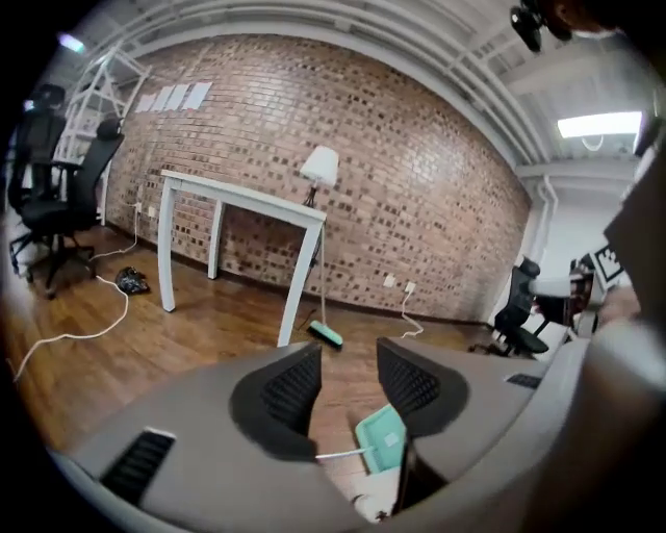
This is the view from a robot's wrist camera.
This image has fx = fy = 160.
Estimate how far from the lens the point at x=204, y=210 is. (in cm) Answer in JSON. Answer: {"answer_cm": 96.0}
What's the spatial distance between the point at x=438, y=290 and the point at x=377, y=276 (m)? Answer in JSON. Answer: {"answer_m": 0.771}
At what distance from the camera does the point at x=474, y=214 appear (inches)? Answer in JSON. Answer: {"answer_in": 51.4}
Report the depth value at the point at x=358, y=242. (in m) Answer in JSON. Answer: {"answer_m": 1.231}
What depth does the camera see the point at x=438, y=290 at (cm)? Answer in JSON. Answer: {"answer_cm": 150.7}
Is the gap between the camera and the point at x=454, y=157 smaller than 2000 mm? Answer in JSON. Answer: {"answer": true}
